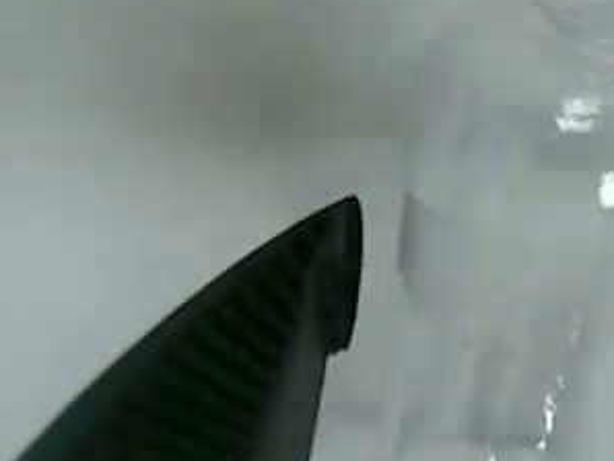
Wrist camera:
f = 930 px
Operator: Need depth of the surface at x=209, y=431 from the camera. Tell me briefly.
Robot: The z-distance from the camera to the surface at x=209, y=431 is 9.8 cm.
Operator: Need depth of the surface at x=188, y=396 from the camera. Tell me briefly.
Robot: The z-distance from the camera to the surface at x=188, y=396 is 10.2 cm.
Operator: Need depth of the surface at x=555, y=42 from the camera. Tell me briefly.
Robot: The z-distance from the camera to the surface at x=555, y=42 is 12.4 cm.
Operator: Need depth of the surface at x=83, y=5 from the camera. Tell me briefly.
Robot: The z-distance from the camera to the surface at x=83, y=5 is 13.5 cm.
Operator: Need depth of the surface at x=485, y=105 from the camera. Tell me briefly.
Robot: The z-distance from the camera to the surface at x=485, y=105 is 13.0 cm.
